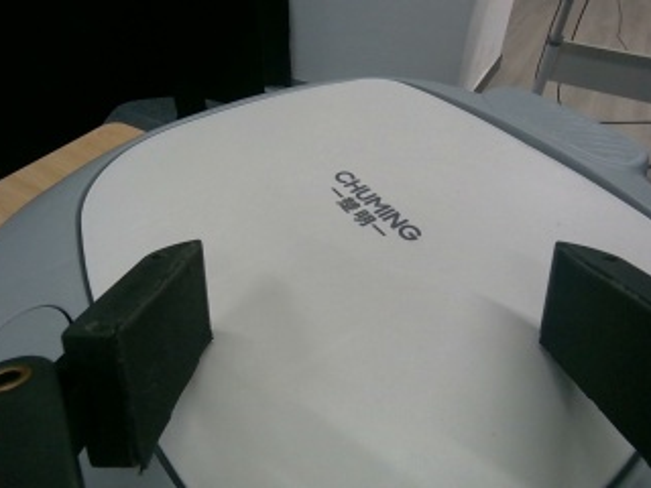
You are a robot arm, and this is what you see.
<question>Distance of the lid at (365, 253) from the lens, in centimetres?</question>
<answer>roughly 13.0 cm</answer>
